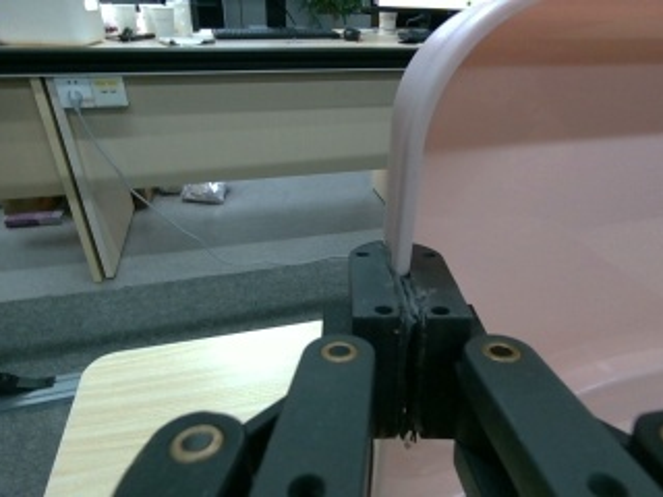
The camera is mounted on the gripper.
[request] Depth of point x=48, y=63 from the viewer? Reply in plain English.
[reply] Looking through the camera, point x=48, y=63 is about 85.2 centimetres away.
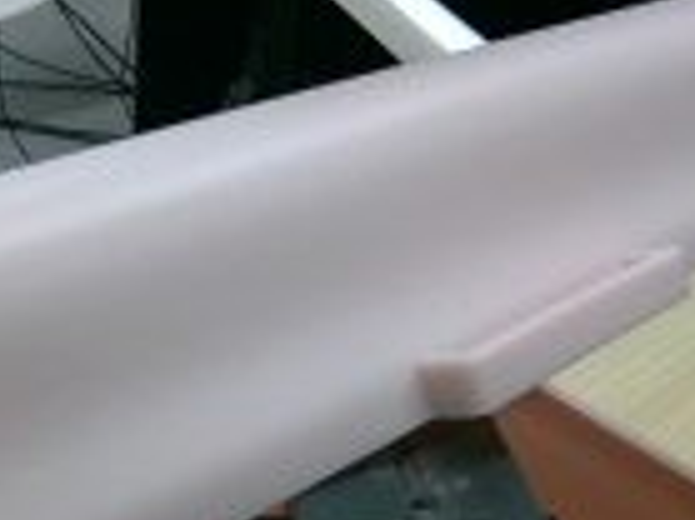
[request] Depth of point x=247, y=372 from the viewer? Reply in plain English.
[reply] Looking through the camera, point x=247, y=372 is about 8.4 centimetres away.
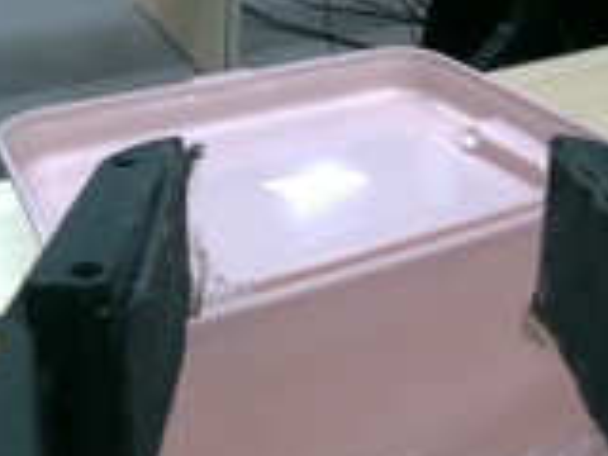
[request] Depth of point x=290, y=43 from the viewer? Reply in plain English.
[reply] Looking through the camera, point x=290, y=43 is about 197.9 centimetres away.
